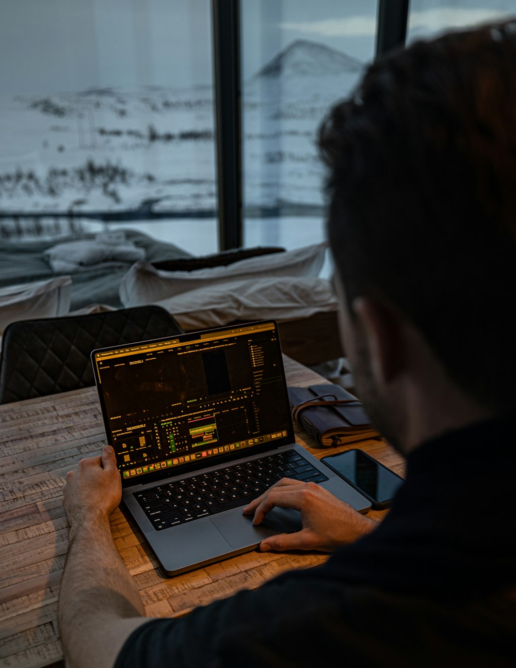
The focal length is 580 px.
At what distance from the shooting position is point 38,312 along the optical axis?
2.00m

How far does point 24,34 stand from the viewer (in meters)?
4.12

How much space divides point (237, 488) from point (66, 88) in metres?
4.20

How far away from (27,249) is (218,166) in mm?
1655

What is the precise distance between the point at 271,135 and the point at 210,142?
54cm

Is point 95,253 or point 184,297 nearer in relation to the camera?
point 184,297

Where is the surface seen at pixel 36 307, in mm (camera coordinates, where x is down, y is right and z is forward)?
(-90, -765, 1995)

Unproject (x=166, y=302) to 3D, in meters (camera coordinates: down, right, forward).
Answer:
(-0.12, -0.34, 2.18)

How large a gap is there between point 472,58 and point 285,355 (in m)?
1.40

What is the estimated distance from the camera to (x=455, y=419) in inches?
17.1

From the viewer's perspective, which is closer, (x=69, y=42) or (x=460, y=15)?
(x=460, y=15)

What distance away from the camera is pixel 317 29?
4.11 meters

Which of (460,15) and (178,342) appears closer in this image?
(178,342)

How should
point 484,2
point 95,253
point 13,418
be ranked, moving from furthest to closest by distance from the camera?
point 95,253
point 484,2
point 13,418

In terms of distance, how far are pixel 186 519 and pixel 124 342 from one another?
938 millimetres

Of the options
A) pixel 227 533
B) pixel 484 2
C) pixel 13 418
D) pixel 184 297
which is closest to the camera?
pixel 227 533

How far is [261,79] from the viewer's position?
450 centimetres

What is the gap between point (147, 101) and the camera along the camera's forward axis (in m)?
4.57

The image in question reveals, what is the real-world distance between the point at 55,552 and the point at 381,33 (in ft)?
10.9

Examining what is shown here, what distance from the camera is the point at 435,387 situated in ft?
1.43

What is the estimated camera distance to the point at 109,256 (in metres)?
3.78

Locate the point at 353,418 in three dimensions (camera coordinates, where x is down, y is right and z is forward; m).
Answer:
(0.18, 0.20, 1.23)

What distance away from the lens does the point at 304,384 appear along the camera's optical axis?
151 cm
